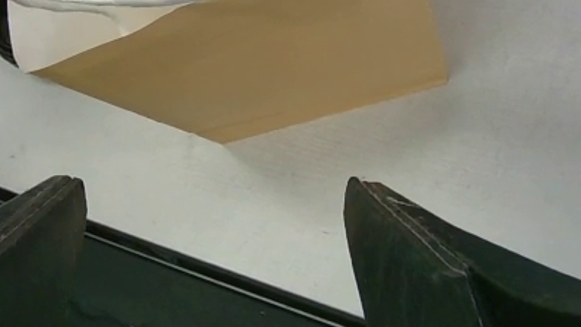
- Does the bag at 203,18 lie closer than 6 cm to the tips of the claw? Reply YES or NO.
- NO
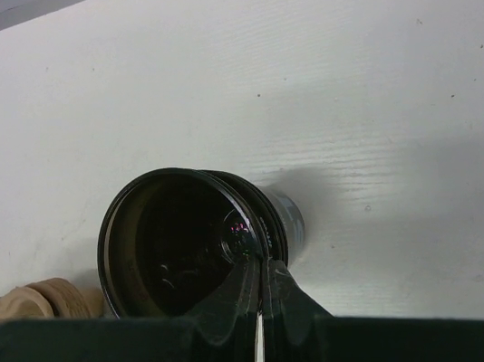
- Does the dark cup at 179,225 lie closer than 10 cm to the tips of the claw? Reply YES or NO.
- YES
